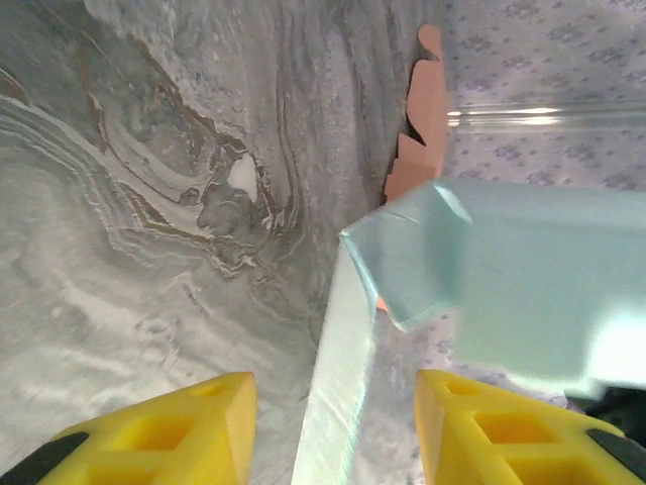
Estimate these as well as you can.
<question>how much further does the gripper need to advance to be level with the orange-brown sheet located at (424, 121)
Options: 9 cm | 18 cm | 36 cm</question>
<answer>36 cm</answer>
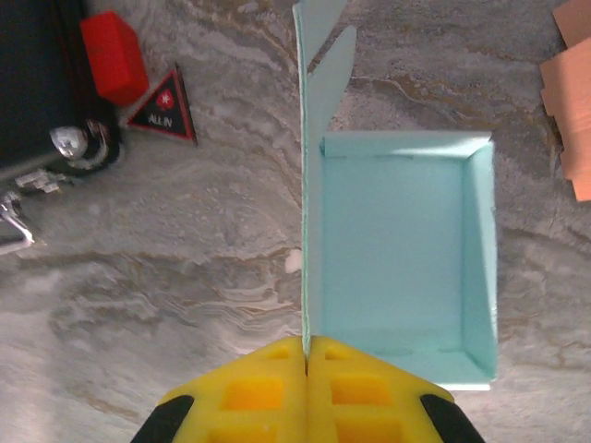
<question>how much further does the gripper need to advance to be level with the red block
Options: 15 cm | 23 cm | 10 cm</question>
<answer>23 cm</answer>
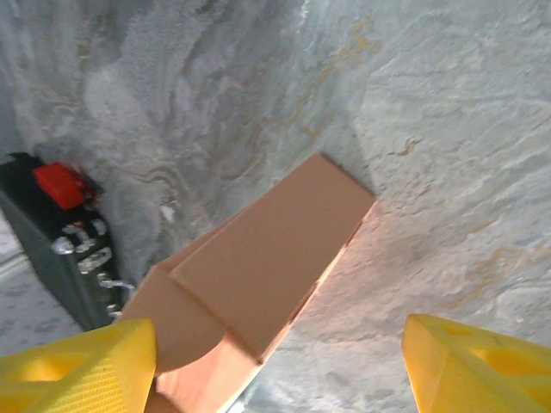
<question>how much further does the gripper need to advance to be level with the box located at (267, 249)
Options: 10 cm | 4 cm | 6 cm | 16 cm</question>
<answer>4 cm</answer>
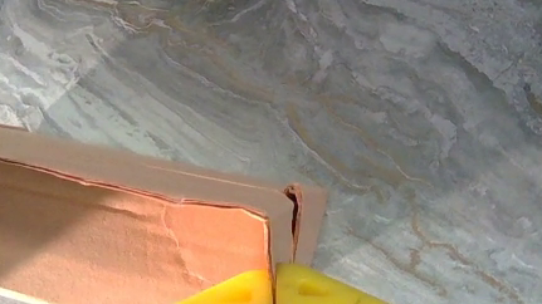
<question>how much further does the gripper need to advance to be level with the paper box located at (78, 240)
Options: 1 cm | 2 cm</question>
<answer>2 cm</answer>
